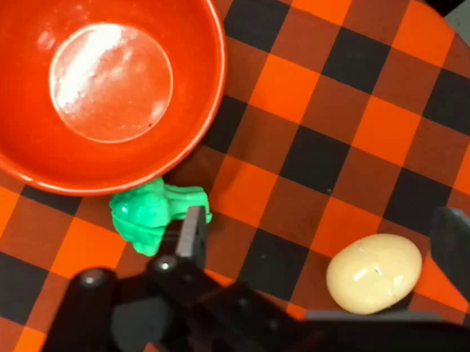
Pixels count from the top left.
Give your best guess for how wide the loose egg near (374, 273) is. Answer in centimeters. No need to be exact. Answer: about 4 centimeters
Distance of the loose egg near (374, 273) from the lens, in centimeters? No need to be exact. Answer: about 25 centimeters
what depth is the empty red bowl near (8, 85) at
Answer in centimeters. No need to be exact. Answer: about 27 centimeters
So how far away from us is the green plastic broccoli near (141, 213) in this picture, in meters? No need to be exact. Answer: about 0.24 meters
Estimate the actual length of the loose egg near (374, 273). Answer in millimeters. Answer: about 63 millimeters
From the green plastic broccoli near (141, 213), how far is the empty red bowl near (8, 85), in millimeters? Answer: about 128 millimeters
